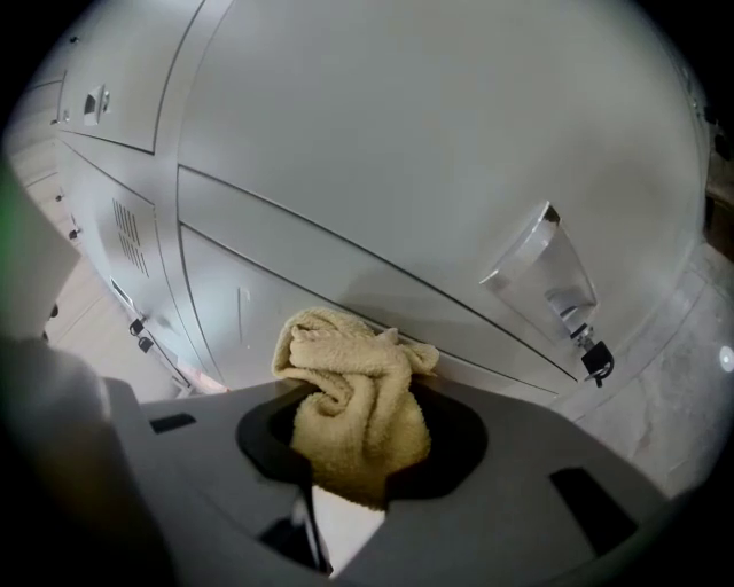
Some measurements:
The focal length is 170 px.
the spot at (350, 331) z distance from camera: 87 mm
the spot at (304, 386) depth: 77 mm
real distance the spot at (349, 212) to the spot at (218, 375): 269 mm
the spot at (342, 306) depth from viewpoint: 77 mm
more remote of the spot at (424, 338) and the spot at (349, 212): The spot at (424, 338)
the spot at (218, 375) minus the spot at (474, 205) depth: 130 mm
